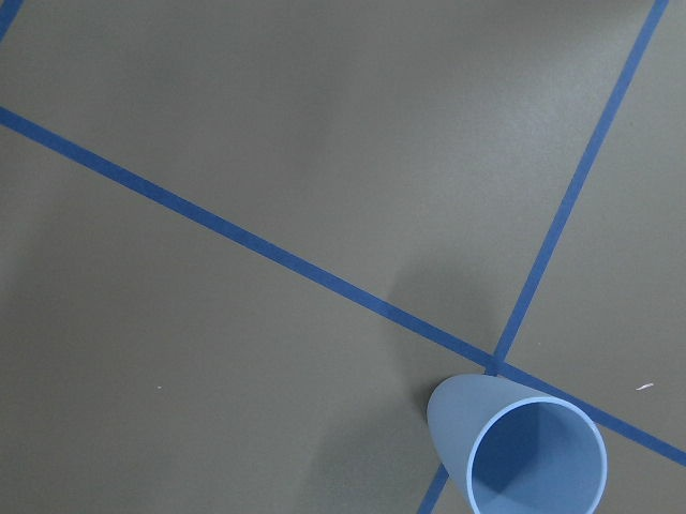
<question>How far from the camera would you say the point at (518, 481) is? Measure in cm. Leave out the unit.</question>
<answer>31.6</answer>
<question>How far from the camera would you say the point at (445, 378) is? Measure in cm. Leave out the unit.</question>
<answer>36.1</answer>
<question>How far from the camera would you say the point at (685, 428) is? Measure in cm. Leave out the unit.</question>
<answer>39.2</answer>
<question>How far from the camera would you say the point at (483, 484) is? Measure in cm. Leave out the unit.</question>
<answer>32.7</answer>
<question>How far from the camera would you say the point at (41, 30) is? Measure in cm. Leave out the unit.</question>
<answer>31.7</answer>
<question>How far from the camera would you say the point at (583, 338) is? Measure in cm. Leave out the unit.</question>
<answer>37.8</answer>
